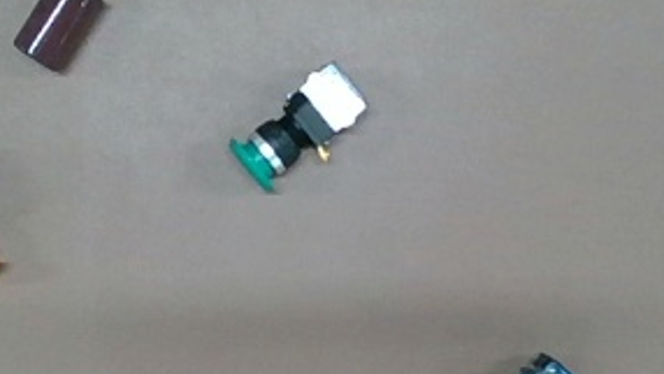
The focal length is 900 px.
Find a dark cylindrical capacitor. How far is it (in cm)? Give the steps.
Pixel: (70, 5)
Endpoints: (36, 4), (85, 35)
Size in the image = sqrt((85 - 36)^2 + (35 - 4)^2) = 58 px
Real size: about 3.2 cm
Depth = focal length * real size / size in the image = 900 * 3.2 / 58 = 49.7 cm
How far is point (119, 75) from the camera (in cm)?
53.9
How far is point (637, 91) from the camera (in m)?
0.538
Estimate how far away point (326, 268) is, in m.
0.551
